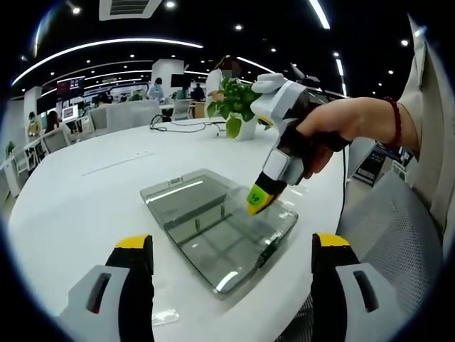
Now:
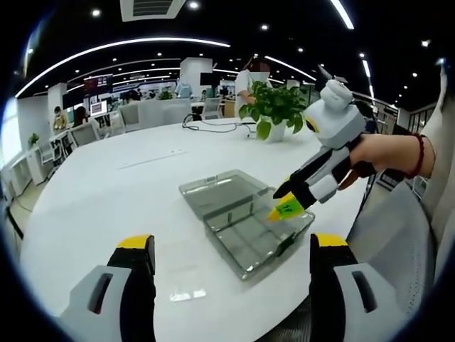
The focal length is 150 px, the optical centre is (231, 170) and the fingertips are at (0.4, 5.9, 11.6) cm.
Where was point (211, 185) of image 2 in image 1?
[176, 188]
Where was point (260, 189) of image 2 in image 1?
[230, 188]
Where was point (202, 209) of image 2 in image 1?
[166, 216]
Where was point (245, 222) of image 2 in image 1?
[217, 228]
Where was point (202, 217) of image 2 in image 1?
[164, 227]
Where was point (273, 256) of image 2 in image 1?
[255, 267]
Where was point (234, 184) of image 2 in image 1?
[204, 186]
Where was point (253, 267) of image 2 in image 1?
[229, 284]
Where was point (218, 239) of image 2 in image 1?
[183, 253]
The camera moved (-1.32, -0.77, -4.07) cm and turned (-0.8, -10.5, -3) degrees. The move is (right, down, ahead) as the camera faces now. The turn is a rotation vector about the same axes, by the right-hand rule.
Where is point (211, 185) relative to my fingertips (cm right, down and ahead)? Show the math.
Same point in image 1: (176, 188)
Lens distortion: small
With the camera's turn undone = (176, 188) rotated by (0.8, 10.5, 3) degrees = (205, 183)
Shift in x = 205 - 211 = -6 px, too small to triangulate
Depth by eye ≈ 33.8 cm
Right of the camera ≈ -4.4 cm
Down from the camera ≈ 3.5 cm
Offset = (right, down, depth) - fingertips = (-4.4, 3.5, 33.8) - (0.4, 5.9, 11.6) = (-4.8, -2.4, 22.2) cm
Between the fingers? no
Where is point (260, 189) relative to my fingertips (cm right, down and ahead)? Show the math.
Same point in image 1: (230, 188)
Lens distortion: small
With the camera's turn undone = (230, 188) rotated by (0.8, 10.5, 3) degrees = (257, 187)
Shift in x = 257 - 260 = -3 px, too small to triangulate
Depth by eye ≈ 32.4 cm
Right of the camera ≈ 6.5 cm
Down from the camera ≈ 4.2 cm
Offset = (right, down, depth) - fingertips = (6.5, 4.2, 32.4) - (0.4, 5.9, 11.6) = (6.1, -1.7, 20.8) cm
Between the fingers? no
